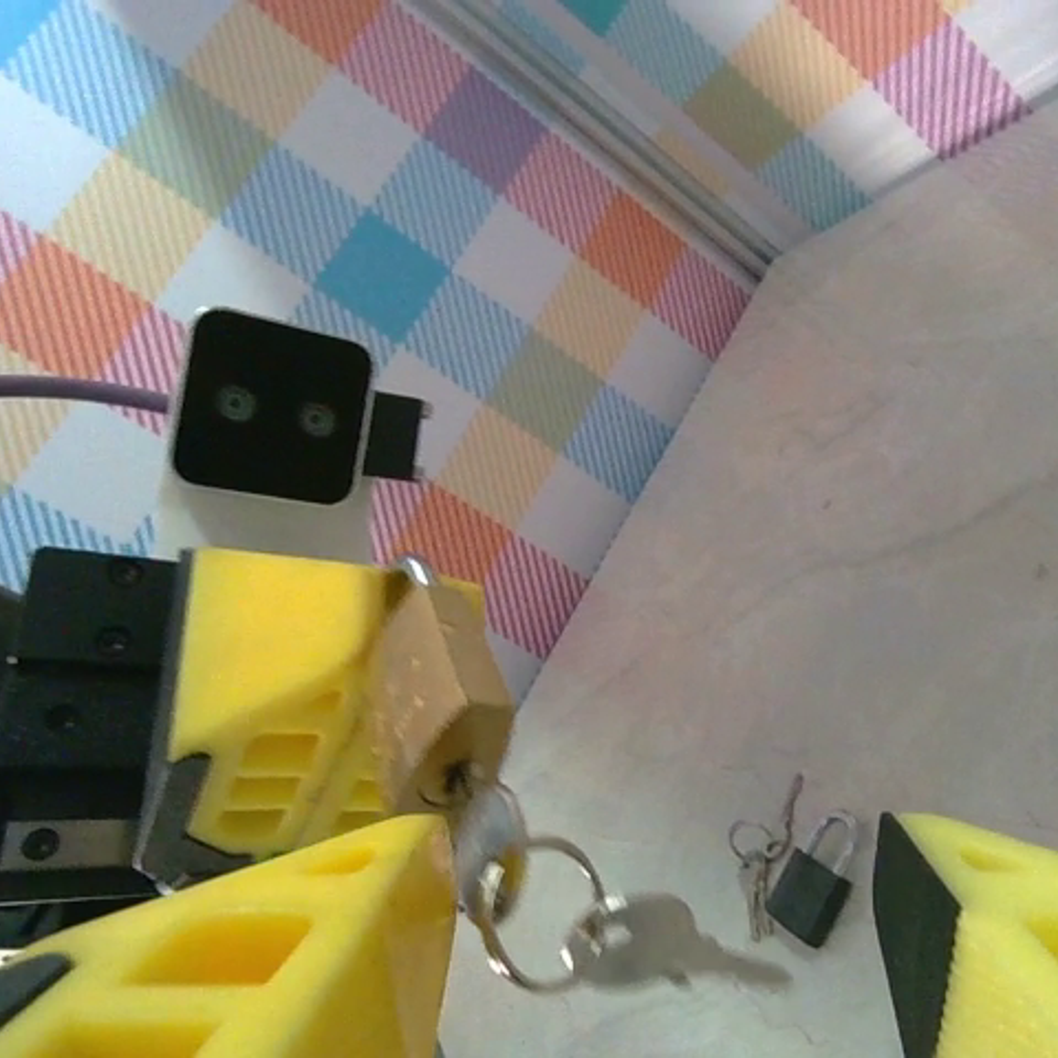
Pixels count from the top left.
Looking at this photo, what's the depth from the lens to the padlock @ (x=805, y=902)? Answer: around 33.3 centimetres
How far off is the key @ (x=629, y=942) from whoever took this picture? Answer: around 42.4 centimetres
